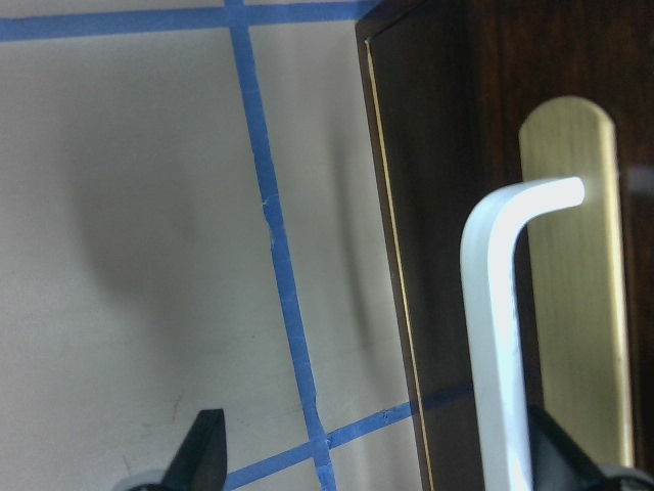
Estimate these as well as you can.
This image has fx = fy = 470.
Which is closest to the camera between the spot at pixel (324, 367) and the spot at pixel (153, 328)?
The spot at pixel (153, 328).

Which of the two, the spot at pixel (413, 361) or the drawer at (439, 205), is further from the camera?
The spot at pixel (413, 361).

Using depth, how far is the spot at pixel (257, 29) from the drawer at (439, 205) (cm)?
13.1 centimeters.

Please tell me the depth of the spot at pixel (559, 295) as seen from the camera. Answer in cm.
14.8 centimeters.

Tell me the distance between the camera and the spot at pixel (160, 370). Answer in cm.
24.4 centimeters.

Depth estimate for the spot at pixel (257, 29), please. Answer in cm.
24.5 centimeters.

What is the depth value of the spot at pixel (611, 353) (cm)?
13.4 centimeters.

How far does the spot at pixel (324, 367) sit from the spot at pixel (160, 370) (cm)?
9.0 centimeters.

